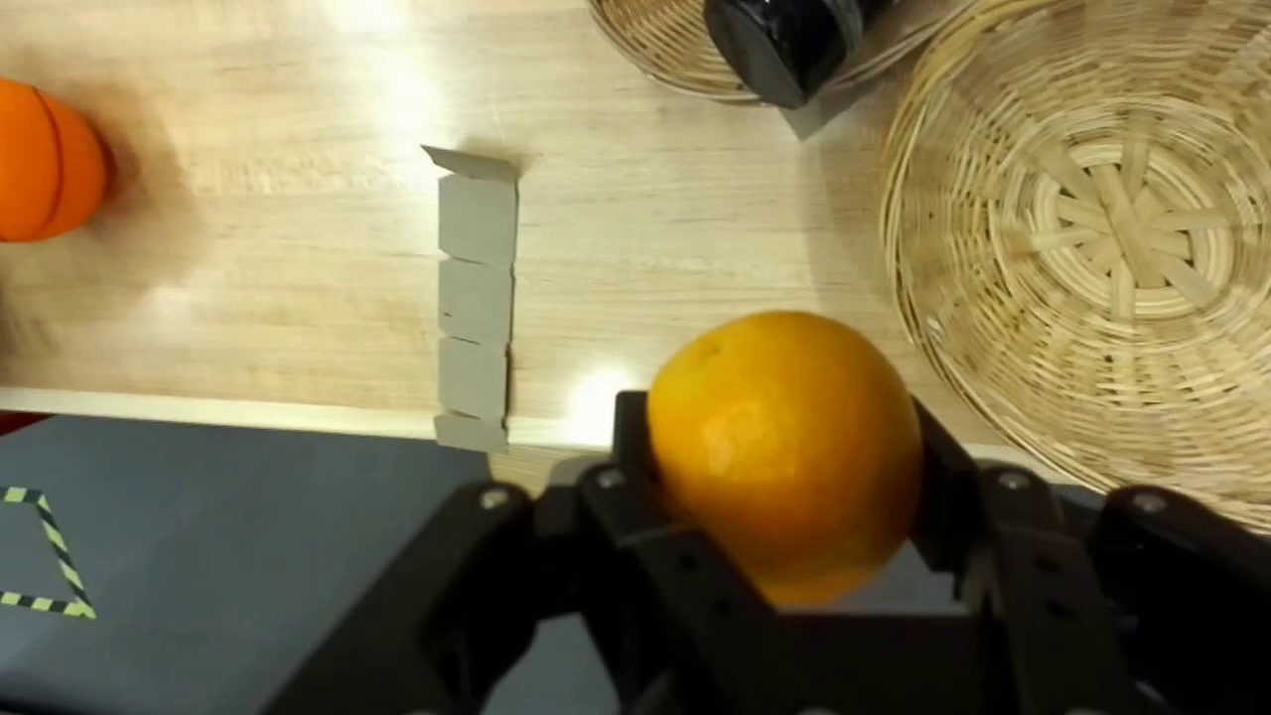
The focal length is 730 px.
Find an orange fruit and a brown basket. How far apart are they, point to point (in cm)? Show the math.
Orange fruit: at (782, 418), depth: about 12.5 cm
Brown basket: at (1078, 195), depth: about 30.4 cm
Difference across the image: about 17.8 cm
Depth difference = 30.4 - 12.5 = 17.9 cm
Total distance = sqrt(difference across the image^2 + depth difference^2) = sqrt(17.8^2 + 17.9^2) = 25.2 cm
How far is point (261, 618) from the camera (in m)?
2.08
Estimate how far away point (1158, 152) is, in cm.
29.1
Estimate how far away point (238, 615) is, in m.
2.10
